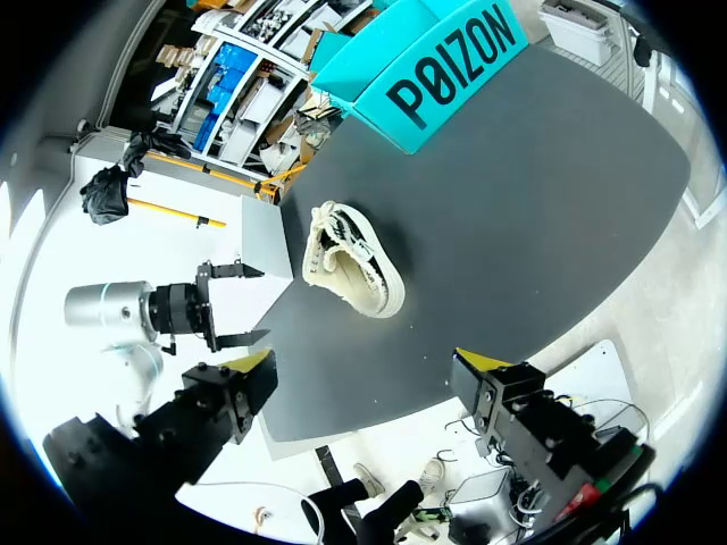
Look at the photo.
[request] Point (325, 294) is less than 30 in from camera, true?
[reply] Yes
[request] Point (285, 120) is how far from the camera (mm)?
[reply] 2048 mm
